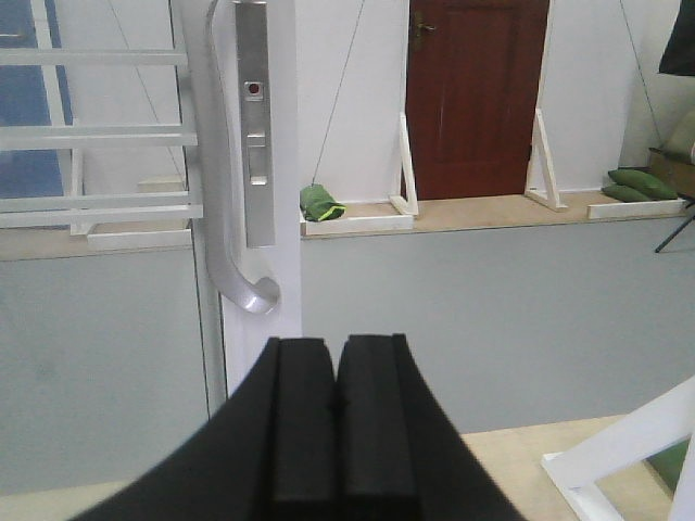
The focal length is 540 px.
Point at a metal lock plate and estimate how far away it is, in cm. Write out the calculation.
Location: (257, 121)
Edge pixels: (241, 125), (269, 124)
Span in the image = sqrt((269 - 241)^2 + (125 - 124)^2) = 28 px
True span: about 2.4 cm
Distance = focal length * true span / span in the image = 540 * 2.4 / 28 = 46.3 cm
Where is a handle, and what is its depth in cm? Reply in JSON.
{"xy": [223, 207], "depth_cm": 42.5}
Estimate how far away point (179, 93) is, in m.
0.499
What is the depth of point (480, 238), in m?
2.799
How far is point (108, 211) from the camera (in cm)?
51.1
